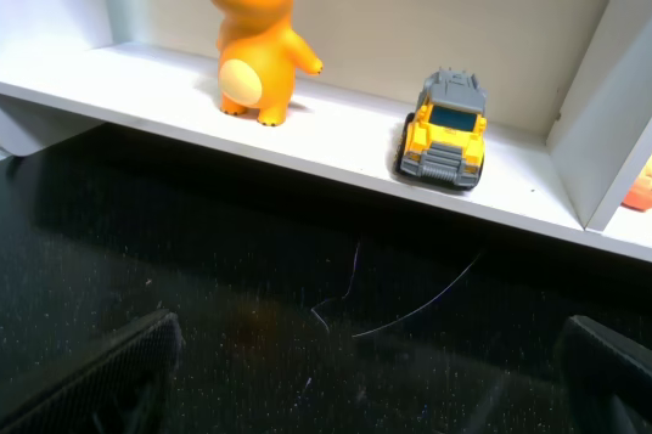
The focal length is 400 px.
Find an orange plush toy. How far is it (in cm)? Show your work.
Pixel: (263, 49)
Endpoints: (219, 65), (317, 57)
Size in pixels = sqrt((317 - 219)**2 + (65 - 57)**2) = 98 px
Physical size ~ 8.0 cm
Depth = focal length * physical size / size in pixels = 400 * 8.0 / 98 = 32.7 cm
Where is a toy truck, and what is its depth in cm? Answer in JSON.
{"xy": [442, 144], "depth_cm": 26.9}
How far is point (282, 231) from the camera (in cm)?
37.8
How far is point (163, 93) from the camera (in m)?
0.376
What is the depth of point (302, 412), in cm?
23.5
